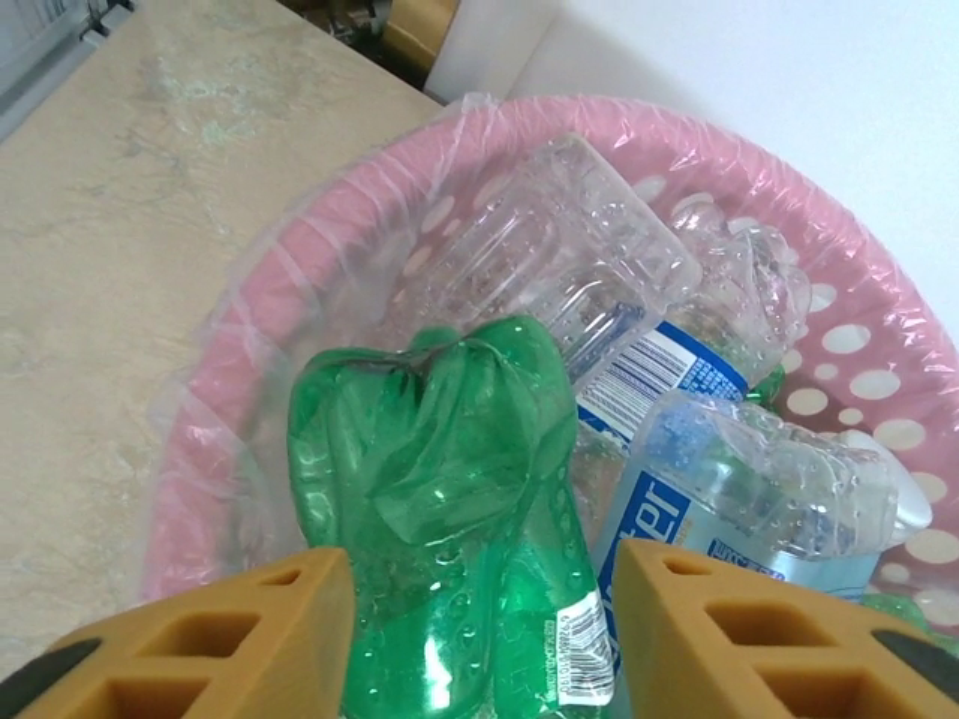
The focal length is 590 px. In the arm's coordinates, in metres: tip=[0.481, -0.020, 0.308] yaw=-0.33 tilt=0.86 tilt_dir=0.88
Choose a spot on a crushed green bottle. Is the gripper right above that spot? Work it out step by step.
Crushed green bottle: at (435, 495)
Where the gripper would land: (442, 566)
Error right in the picture ≈ -0.003 m
Error up in the picture ≈ 0.013 m
Picture right, in the arm's axes = (cos(yaw), sin(yaw)) = (cos(-0.33), sin(-0.33)) = (0.946, -0.324)
Picture up, in the arm's axes = (-sin(yaw), cos(yaw)) = (0.324, 0.946)
Move = error right * picture right + error up * picture up = -0.003 * (0.946, -0.324) + 0.013 * (0.324, 0.946) = (0.001, 0.013) m
Goal = tip + move = (0.481, -0.020) + (0.001, 0.013) = (0.482, -0.007) m
Length of the move = sqrt(0.001^2 + 0.013^2) = 0.013 m
Lined up (within 0.02 m)? 0.013 < 0.02, so yes
